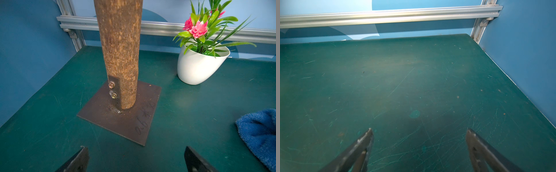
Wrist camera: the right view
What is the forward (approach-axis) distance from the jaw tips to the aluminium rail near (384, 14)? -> 33.9 centimeters
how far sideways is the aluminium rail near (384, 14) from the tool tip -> 11.9 centimeters left
